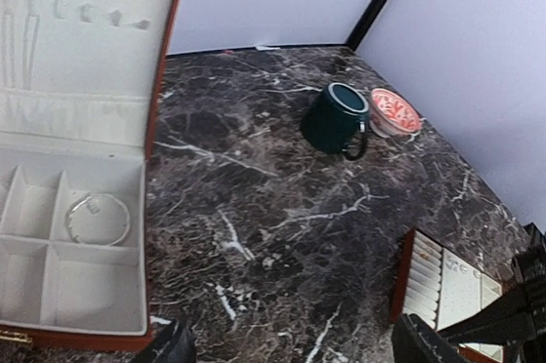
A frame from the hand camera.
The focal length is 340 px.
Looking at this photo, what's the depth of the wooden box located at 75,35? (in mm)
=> 236 mm
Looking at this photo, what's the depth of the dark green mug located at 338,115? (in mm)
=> 490 mm
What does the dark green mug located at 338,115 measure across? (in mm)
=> 93 mm
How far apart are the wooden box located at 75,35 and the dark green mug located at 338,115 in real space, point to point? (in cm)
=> 36.4 cm
